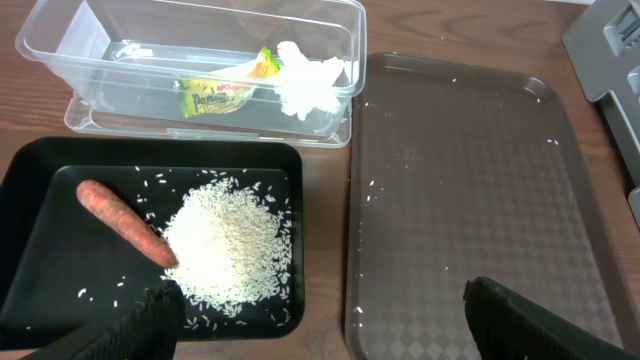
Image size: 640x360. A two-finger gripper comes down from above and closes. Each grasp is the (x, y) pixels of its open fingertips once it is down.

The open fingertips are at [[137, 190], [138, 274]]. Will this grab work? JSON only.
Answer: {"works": true}

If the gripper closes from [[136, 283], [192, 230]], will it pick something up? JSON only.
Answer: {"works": false, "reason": "off_balance"}

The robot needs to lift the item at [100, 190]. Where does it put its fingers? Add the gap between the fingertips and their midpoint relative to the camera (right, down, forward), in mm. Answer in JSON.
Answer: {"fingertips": [[112, 244], [149, 209]], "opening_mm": 45, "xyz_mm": [-187, 45, 317]}

